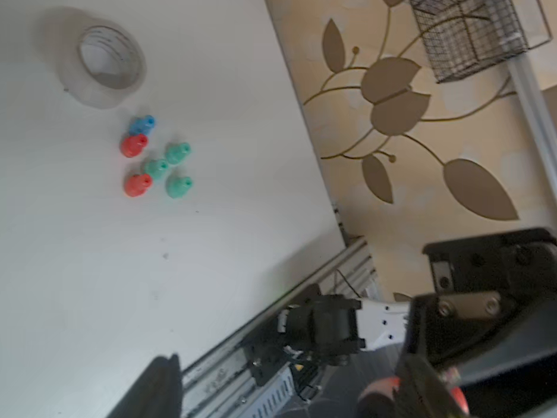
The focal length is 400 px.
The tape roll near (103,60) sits 523 mm from the camera.
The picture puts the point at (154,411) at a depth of 84 mm.
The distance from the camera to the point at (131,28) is 569 mm.
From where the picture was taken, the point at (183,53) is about 632 mm away.
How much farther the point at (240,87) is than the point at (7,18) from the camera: 261 mm.
